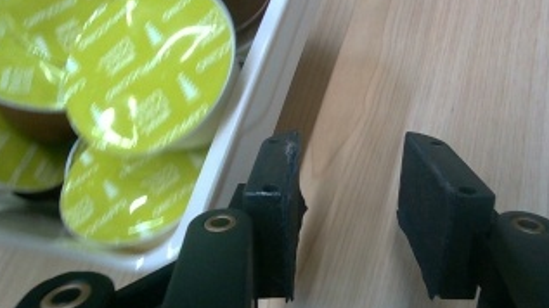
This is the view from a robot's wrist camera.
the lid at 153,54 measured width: 0.057 metres
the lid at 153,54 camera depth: 0.109 metres
